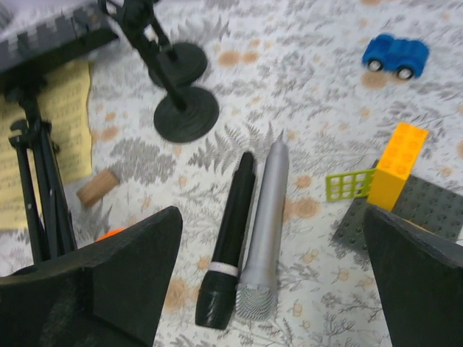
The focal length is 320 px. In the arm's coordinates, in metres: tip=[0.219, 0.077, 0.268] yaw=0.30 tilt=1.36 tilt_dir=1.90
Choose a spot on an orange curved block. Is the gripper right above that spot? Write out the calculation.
Orange curved block: pixel (393, 170)
Where the gripper would land: (312, 291)
Error right in the image ~ 0.094 m
Error up in the image ~ 0.099 m
Image right, in the arm's axes = (cos(yaw), sin(yaw)) = (cos(0.30), sin(0.30)) = (0.955, 0.296)
Image up, in the arm's axes = (-sin(yaw), cos(yaw)) = (-0.296, 0.955)
Move = error right * image right + error up * image up = 0.094 * (0.955, 0.296) + 0.099 * (-0.296, 0.955) = (0.060, 0.122) m
Goal = tip + move = (0.219, 0.077) + (0.060, 0.122) = (0.279, 0.199) m
Length of the move = sqrt(0.060**2 + 0.122**2) = 0.136 m
Lined up (within 0.02 m)? 0.136 >= 0.02, so no
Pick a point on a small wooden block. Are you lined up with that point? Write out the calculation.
Small wooden block: pixel (104, 181)
Where the gripper would land: (312, 291)
Error right in the image ~ -0.308 m
Error up in the image ~ 0.164 m
Image right, in the arm's axes = (cos(yaw), sin(yaw)) = (cos(0.30), sin(0.30)) = (0.955, 0.296)
Image up, in the arm's axes = (-sin(yaw), cos(yaw)) = (-0.296, 0.955)
Move = error right * image right + error up * image up = -0.308 * (0.955, 0.296) + 0.164 * (-0.296, 0.955) = (-0.343, 0.065) m
Goal = tip + move = (0.219, 0.077) + (-0.343, 0.065) = (-0.124, 0.142) m
Length of the move = sqrt((-0.343)**2 + 0.065**2) = 0.349 m
Lined up (within 0.02 m)? 0.349 >= 0.02, so no
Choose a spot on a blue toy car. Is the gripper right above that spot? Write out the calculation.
Blue toy car: pixel (393, 55)
Where the gripper would land: (312, 291)
Error right in the image ~ 0.146 m
Error up in the image ~ 0.334 m
Image right, in the arm's axes = (cos(yaw), sin(yaw)) = (cos(0.30), sin(0.30)) = (0.955, 0.296)
Image up, in the arm's axes = (-sin(yaw), cos(yaw)) = (-0.296, 0.955)
Move = error right * image right + error up * image up = 0.146 * (0.955, 0.296) + 0.334 * (-0.296, 0.955) = (0.041, 0.362) m
Goal = tip + move = (0.219, 0.077) + (0.041, 0.362) = (0.260, 0.439) m
Length of the move = sqrt(0.041**2 + 0.362**2) = 0.364 m
Lined up (within 0.02 m)? 0.364 >= 0.02, so no
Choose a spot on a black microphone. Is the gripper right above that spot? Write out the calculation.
Black microphone: pixel (217, 291)
Where the gripper would land: (312, 291)
Error right in the image ~ -0.105 m
Error up in the image ~ -0.003 m
Image right, in the arm's axes = (cos(yaw), sin(yaw)) = (cos(0.30), sin(0.30)) = (0.955, 0.296)
Image up, in the arm's axes = (-sin(yaw), cos(yaw)) = (-0.296, 0.955)
Move = error right * image right + error up * image up = -0.105 * (0.955, 0.296) + (-0.003) * (-0.296, 0.955) = (-0.099, -0.034) m
Goal = tip + move = (0.219, 0.077) + (-0.099, -0.034) = (0.120, 0.043) m
Length of the move = sqrt((-0.099)**2 + (-0.034)**2) = 0.105 m
Lined up (within 0.02 m)? 0.105 >= 0.02, so no
